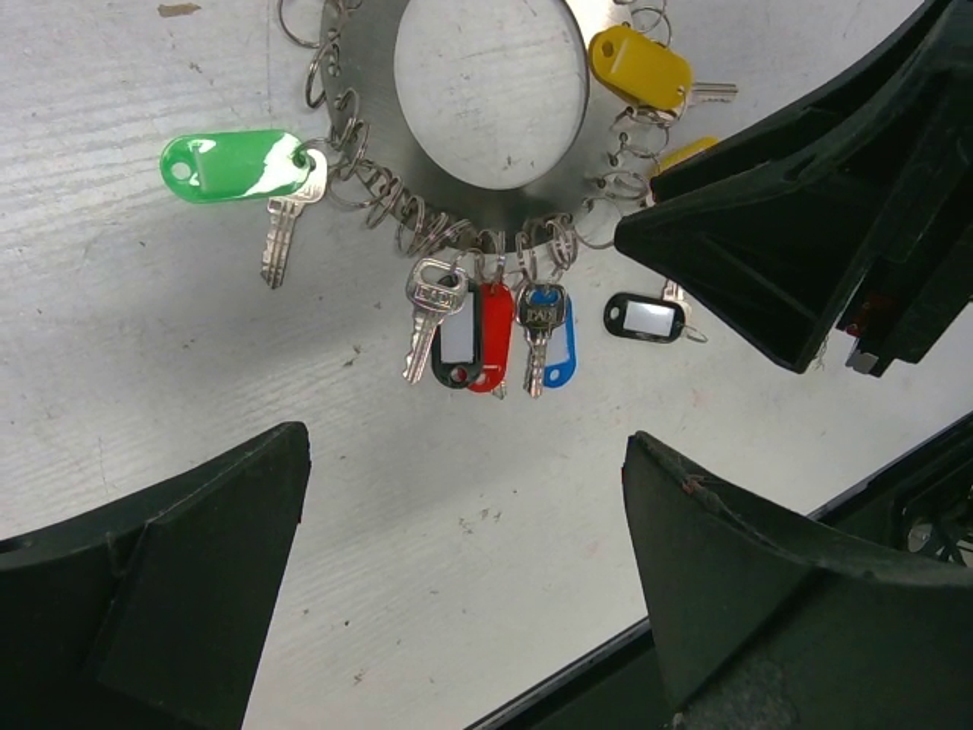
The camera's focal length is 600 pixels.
distance the red tag at (497, 300) to the yellow key at (636, 67)	116 mm
gripper opening for the yellow key at (636, 67)	27 mm
measured depth of the red tag	258 mm
